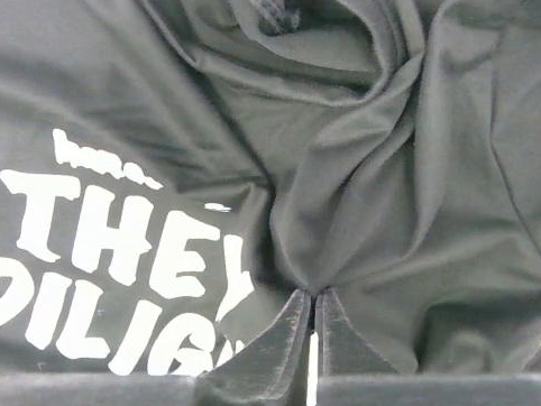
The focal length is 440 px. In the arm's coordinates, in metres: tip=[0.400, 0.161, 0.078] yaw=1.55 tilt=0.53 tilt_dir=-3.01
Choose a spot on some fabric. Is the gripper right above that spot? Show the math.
Fabric: pixel (443, 147)
Where the gripper would land: (325, 261)
Offset right in the image ≈ 0.045 m
Offset up in the image ≈ 0.046 m
Image right, in the arm's axes = (cos(yaw), sin(yaw)) = (cos(1.55), sin(1.55)) = (0.021, 1.000)
Image up, in the arm's axes = (-sin(yaw), cos(yaw)) = (-1.000, 0.021)
Move = offset right × image right + offset up × image up = 0.045 × (0.021, 1.000) + 0.046 × (-1.000, 0.021) = (-0.045, 0.046) m
New position = tip + move = (0.400, 0.161) + (-0.045, 0.046) = (0.355, 0.207) m
Distance to move = √((-0.045)² + 0.046²) = 0.064 m
Lined up (within 0.02 m)? 0.064 ≥ 0.02, so no
